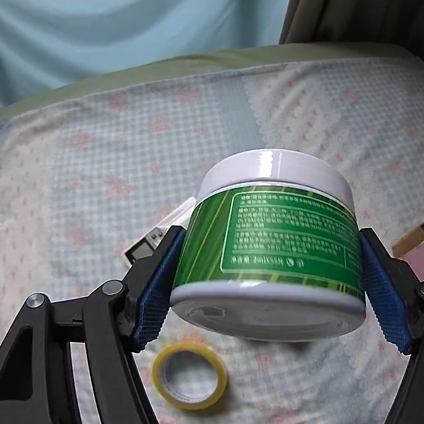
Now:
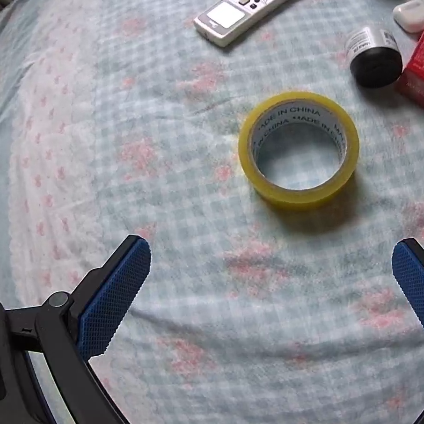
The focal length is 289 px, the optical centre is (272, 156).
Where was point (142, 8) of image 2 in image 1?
[84, 218]
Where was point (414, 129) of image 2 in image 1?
[278, 357]
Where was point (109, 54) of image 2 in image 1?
[61, 259]
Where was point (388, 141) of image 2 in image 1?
[256, 366]
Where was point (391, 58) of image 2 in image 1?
hidden
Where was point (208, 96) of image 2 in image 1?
hidden
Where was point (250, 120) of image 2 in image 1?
[159, 358]
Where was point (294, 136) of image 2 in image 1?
[190, 360]
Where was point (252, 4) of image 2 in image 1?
hidden
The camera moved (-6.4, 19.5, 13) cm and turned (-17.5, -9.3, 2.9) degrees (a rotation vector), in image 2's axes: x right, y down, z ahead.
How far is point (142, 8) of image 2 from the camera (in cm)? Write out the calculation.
Match in image 1: (84, 218)
Lens distortion: too large to triangulate
Depth ≈ 34.2 cm
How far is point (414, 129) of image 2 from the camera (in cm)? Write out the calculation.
Match in image 1: (278, 357)
Lens distortion: too large to triangulate
Depth ≈ 26.3 cm
